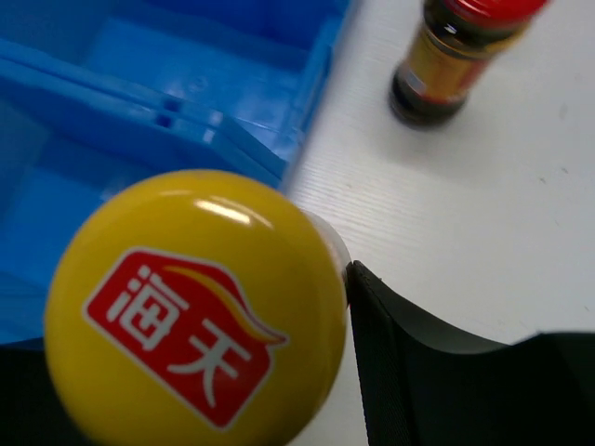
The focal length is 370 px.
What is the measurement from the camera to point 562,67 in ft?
1.079

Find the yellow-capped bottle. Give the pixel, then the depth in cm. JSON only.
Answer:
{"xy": [194, 311], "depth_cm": 5.8}

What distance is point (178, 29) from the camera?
1.123 ft

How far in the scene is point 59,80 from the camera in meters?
0.213

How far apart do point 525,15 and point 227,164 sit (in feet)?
0.604

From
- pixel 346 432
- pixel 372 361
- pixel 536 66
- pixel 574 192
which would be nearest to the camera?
pixel 372 361

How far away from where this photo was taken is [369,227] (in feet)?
1.003

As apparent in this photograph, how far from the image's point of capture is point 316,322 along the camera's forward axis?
6.3 cm

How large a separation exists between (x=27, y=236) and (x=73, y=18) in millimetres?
192

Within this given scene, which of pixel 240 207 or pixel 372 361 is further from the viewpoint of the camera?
pixel 372 361

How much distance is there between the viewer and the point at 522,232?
0.990 ft

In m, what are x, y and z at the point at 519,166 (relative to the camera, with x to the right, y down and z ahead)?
(0.192, -0.054, 0.313)

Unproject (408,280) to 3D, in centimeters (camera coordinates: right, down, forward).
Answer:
(9.0, 4.2, 29.6)

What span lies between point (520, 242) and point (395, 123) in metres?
0.146

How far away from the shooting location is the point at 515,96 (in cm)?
32.5

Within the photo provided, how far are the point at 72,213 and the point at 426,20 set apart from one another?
0.312m

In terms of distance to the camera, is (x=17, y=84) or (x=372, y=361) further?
(x=17, y=84)

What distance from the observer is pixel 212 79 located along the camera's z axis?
33.3cm
